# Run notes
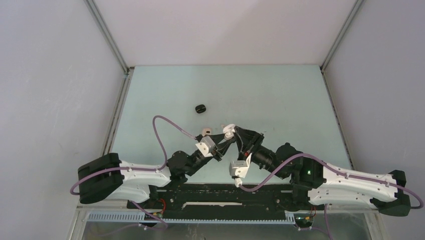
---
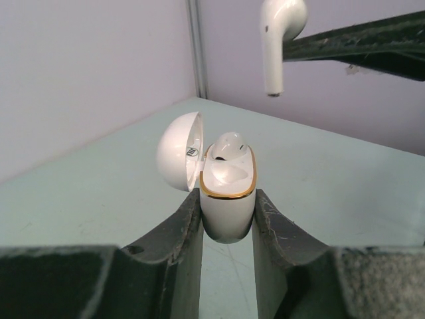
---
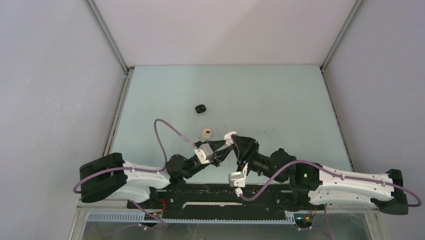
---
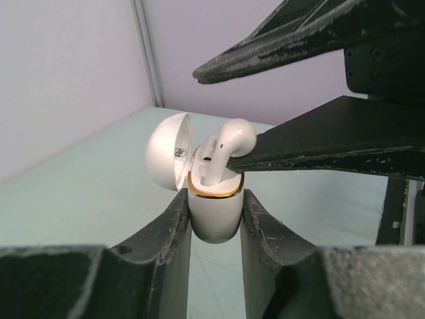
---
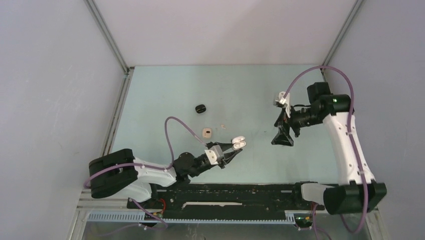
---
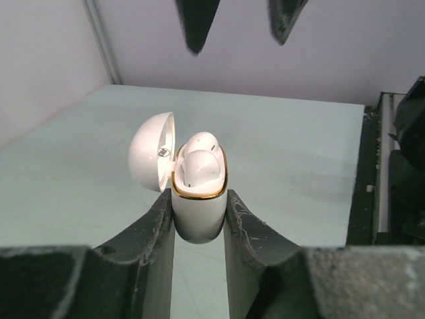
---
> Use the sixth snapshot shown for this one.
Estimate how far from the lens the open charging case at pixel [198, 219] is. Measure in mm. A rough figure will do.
I'd say 109 mm.
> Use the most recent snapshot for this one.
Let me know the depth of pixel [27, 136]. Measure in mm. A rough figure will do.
Its depth is about 661 mm.
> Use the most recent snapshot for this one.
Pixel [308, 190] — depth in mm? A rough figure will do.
That's 415 mm.
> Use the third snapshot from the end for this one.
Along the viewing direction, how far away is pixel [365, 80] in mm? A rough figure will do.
I'd estimate 132 mm.
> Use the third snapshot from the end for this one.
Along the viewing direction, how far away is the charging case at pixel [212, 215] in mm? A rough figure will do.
The camera is 107 mm from the charging case at pixel [212, 215].
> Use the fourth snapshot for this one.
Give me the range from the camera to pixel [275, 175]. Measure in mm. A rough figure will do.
Pixel [275, 175] sits about 545 mm away.
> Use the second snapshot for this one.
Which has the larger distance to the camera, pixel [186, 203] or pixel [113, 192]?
Pixel [113, 192] is deeper.
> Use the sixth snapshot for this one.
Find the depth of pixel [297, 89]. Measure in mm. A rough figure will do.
Around 674 mm.
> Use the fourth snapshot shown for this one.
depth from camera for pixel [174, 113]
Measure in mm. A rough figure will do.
It's about 864 mm away.
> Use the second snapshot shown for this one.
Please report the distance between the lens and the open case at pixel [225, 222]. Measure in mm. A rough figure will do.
I'd estimate 108 mm.
